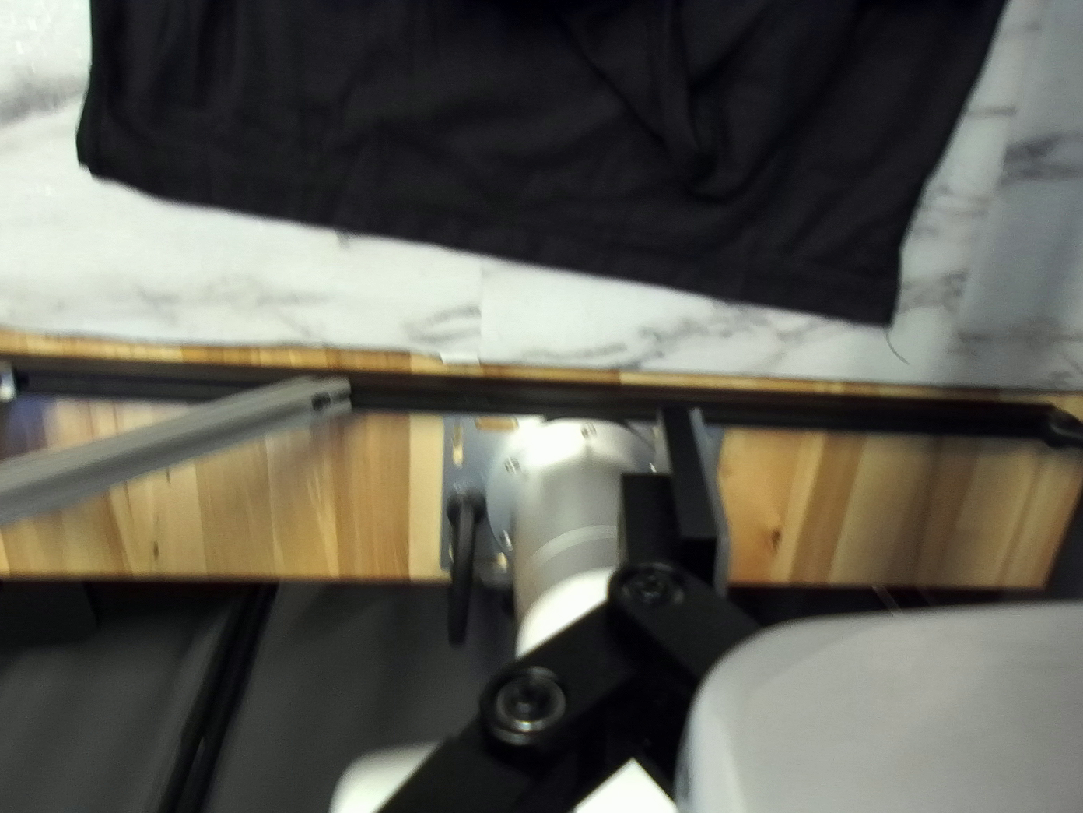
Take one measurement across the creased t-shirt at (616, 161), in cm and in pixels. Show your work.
Physical size ~ 47.7 cm
Opposite edges: (81, 161), (937, 161)
Apparent size = 937 - 81 = 856 px
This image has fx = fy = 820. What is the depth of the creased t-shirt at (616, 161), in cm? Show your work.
Depth = focal length * physical size / apparent size = 820 * 47.7 / 856 = 45.7 cm
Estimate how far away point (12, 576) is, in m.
0.551
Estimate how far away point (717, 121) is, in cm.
45.3
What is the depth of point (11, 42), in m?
0.413
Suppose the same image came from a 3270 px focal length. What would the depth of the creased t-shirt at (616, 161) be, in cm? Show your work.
Depth = focal length * physical size / apparent size = 3270 * 47.7 / 856 = 182.2 cm
